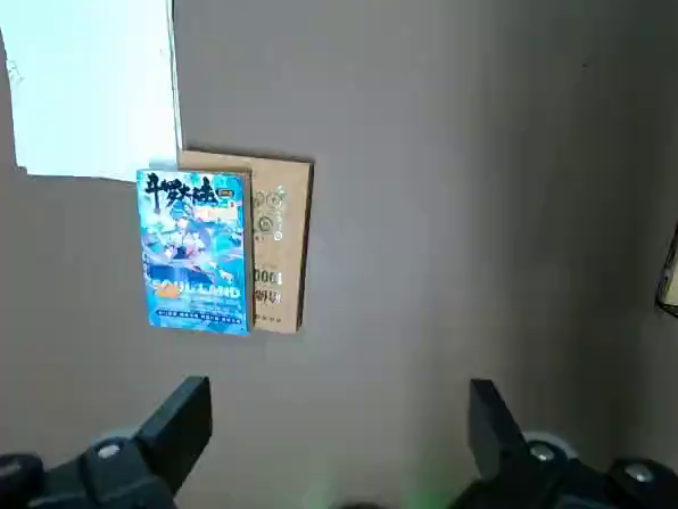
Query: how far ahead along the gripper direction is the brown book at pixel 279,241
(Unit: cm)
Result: 42.1
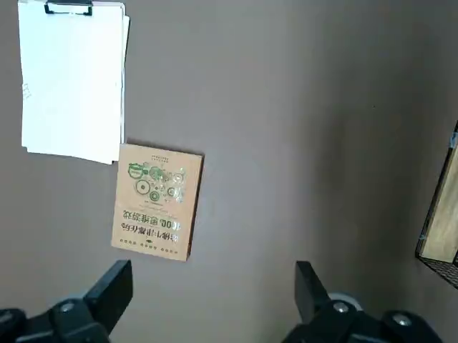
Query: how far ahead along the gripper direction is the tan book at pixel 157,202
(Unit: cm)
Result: 41.8
